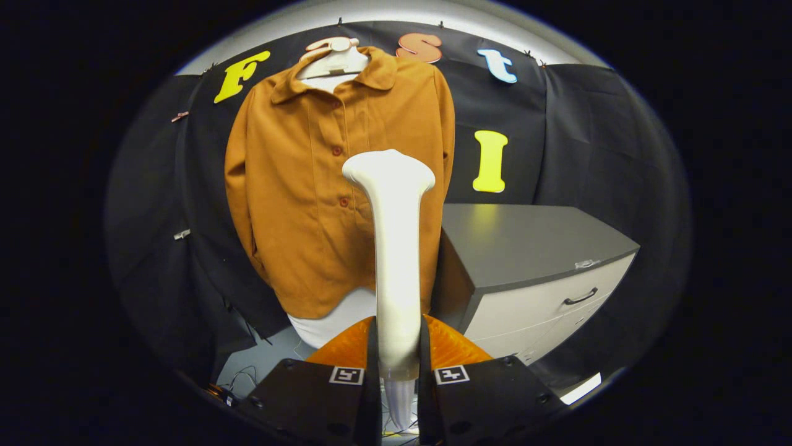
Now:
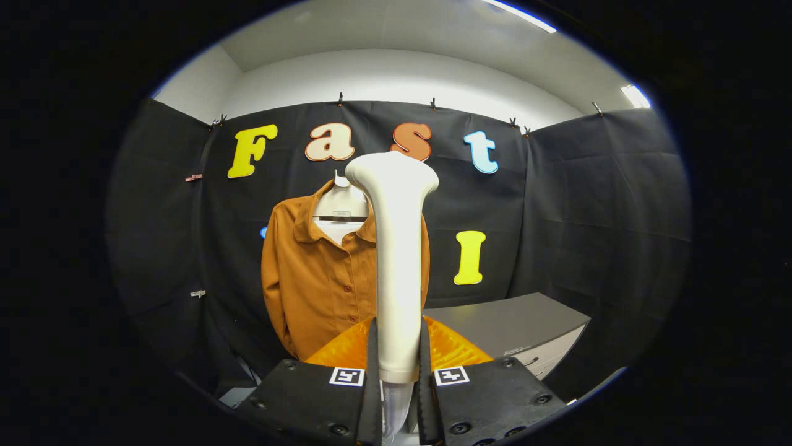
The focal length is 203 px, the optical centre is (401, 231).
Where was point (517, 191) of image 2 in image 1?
[538, 106]
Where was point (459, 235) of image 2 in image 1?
[478, 134]
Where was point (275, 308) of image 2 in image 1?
[240, 203]
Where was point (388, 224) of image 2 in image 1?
moved
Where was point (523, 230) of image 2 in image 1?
[546, 147]
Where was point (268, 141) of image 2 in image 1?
[259, 63]
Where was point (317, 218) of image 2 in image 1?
[304, 79]
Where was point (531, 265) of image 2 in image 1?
[556, 187]
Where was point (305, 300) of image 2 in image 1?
[278, 182]
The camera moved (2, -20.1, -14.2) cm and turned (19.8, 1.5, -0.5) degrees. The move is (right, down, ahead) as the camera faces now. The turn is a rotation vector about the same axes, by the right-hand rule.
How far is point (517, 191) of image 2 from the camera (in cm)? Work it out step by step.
Match in image 1: (538, 106)
Lens distortion: too large to triangulate
Depth by eye ≈ 106.3 cm
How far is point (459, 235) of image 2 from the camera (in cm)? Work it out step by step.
Match in image 1: (478, 134)
Lens distortion: too large to triangulate
Depth by eye ≈ 101.1 cm
